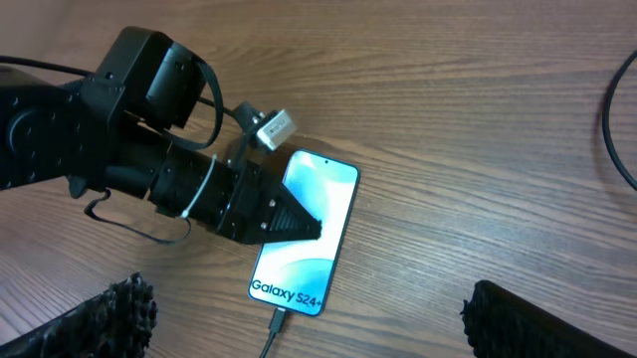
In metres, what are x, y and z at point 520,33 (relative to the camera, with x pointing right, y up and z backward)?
(0.217, 0.154, -0.341)

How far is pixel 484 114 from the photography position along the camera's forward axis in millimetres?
326

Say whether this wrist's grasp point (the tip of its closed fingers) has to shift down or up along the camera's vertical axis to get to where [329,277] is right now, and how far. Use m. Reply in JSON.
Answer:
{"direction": "down", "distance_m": 0.066}

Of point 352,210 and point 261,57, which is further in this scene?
point 261,57

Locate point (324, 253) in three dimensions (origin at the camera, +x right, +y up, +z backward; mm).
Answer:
(9, -77, -331)

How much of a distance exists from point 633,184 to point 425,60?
0.726 ft

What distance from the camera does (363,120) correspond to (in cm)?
37.2

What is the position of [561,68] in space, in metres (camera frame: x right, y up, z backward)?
(0.242, 0.108, -0.315)

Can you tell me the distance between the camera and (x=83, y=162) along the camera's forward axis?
205mm

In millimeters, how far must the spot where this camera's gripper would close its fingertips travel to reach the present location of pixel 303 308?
243

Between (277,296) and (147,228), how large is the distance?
221 millimetres

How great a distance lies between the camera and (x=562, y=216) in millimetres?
276

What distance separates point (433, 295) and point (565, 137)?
7.47 inches

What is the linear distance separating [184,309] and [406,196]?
0.929 ft

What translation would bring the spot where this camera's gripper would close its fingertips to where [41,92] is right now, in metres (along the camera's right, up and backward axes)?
(-0.152, 0.082, -0.082)

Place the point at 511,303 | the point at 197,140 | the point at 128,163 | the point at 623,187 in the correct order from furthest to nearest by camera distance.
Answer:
the point at 197,140, the point at 623,187, the point at 128,163, the point at 511,303

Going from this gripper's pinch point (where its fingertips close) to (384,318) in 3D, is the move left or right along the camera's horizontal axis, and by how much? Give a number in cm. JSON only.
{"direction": "right", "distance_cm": 6.4}

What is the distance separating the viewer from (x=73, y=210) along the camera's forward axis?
49.7 centimetres

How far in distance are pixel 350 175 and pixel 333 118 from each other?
0.261ft

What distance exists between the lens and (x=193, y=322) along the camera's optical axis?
0.36 meters

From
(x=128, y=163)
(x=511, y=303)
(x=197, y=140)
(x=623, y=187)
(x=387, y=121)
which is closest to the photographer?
(x=511, y=303)

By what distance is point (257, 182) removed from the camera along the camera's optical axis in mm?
278

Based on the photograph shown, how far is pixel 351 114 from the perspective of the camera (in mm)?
379

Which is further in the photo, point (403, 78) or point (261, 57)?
point (261, 57)

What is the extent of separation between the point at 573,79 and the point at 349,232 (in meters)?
0.26

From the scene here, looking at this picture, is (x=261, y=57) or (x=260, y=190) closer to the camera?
(x=260, y=190)

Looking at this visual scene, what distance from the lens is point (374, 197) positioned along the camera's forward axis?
33.9 centimetres
